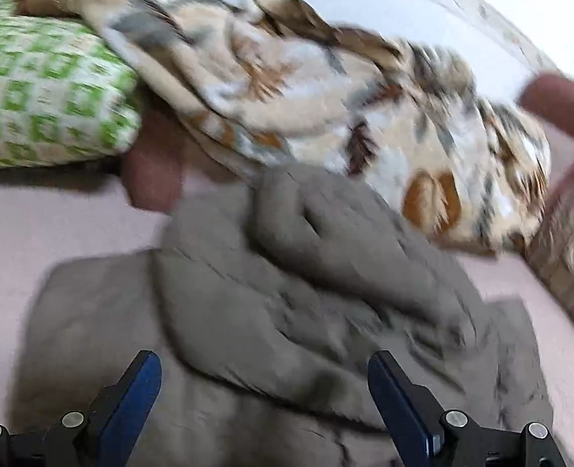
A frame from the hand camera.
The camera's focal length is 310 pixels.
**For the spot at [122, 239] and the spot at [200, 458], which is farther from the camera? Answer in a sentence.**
For the spot at [122, 239] versus the spot at [200, 458], the deeper object is the spot at [122, 239].

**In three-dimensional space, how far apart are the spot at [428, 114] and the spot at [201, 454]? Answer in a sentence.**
As the crow flies, the spot at [428, 114] to the spot at [201, 454] is 57.5 cm.

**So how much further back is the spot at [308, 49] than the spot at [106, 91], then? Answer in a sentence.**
Depth-wise, the spot at [308, 49] exceeds the spot at [106, 91] by 17.5 cm.

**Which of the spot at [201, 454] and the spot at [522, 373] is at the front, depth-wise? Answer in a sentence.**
Between the spot at [201, 454] and the spot at [522, 373], the one more in the foreground is the spot at [201, 454].

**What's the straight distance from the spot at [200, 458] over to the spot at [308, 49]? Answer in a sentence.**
The Euclidean distance from the spot at [200, 458] to the spot at [308, 49] measures 52.5 cm.

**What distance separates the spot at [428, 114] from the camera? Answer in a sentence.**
The camera is separated from the spot at [428, 114] by 49.3 cm.

